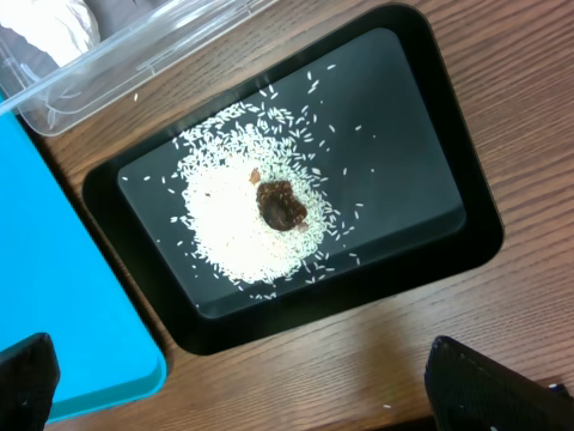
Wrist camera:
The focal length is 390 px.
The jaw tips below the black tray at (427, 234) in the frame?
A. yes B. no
A
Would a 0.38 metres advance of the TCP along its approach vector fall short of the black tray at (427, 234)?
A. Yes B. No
B
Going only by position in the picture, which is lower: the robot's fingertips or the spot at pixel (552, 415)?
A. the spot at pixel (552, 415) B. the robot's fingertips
A
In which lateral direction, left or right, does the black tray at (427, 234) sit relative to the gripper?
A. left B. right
B
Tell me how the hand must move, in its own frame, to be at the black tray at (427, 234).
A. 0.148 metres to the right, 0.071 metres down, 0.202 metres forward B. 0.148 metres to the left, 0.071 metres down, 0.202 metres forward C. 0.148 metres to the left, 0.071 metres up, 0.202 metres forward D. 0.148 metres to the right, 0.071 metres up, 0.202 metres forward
A
